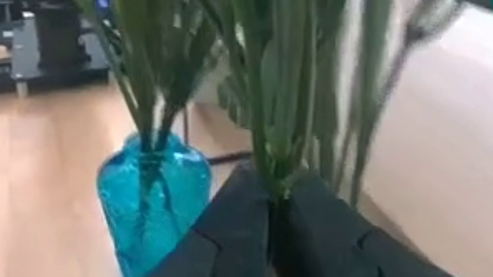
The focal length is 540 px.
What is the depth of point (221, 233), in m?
0.073
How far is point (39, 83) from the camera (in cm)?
62.0
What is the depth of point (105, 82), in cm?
63.9
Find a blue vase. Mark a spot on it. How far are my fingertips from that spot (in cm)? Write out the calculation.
Where the fingertips would meet: pixel (267, 187), depth ~ 10.9 cm
Blue vase: pixel (151, 214), depth ~ 32.0 cm
Forward = object depth - fingertip depth = 32.0 - 10.9 = 21.1 cm
Right of the fingertips ~ -4.8 cm
Down from the fingertips ~ 5.2 cm
Distance = sqrt(forward**2 + right**2 + down**2) = sqrt(21.1**2 + (-4.8)**2 + 5.2**2) = 22.3 cm
